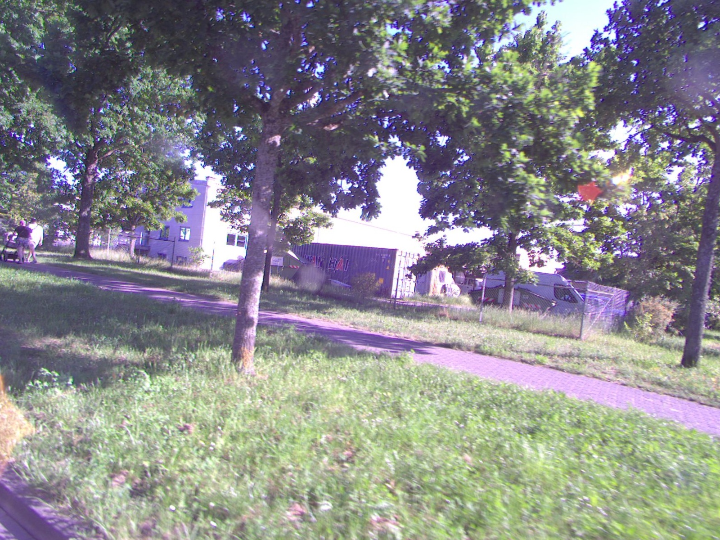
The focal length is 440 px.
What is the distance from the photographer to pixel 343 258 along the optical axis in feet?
97.2

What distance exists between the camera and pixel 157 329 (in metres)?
7.31

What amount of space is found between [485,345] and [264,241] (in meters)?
5.65

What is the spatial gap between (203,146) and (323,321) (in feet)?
18.5

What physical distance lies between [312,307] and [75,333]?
263 inches

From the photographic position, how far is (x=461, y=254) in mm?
14894

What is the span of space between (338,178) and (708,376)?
8043 mm

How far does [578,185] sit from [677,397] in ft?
14.4

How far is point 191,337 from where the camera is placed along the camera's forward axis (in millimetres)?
6812

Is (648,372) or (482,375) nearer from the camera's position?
(482,375)

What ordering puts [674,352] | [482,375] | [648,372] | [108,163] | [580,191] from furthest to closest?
1. [108,163]
2. [674,352]
3. [648,372]
4. [482,375]
5. [580,191]

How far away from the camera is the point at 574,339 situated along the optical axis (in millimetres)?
12840

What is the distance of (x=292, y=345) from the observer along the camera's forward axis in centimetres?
690

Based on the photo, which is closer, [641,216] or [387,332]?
[387,332]

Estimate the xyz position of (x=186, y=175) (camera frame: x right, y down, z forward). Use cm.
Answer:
(-869, -454, 2236)

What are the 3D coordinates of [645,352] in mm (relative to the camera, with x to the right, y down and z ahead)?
(7809, 2157, 12010)

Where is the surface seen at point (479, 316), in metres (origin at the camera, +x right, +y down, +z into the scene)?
(4.11, 1.55, 15.15)

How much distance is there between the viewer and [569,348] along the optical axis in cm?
1051

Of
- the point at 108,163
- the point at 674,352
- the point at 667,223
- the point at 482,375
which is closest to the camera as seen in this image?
the point at 482,375

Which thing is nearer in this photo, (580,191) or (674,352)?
(580,191)

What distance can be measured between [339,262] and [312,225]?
841 centimetres

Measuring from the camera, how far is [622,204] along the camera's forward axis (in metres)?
4.85

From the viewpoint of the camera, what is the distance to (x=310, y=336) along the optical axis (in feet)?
25.5
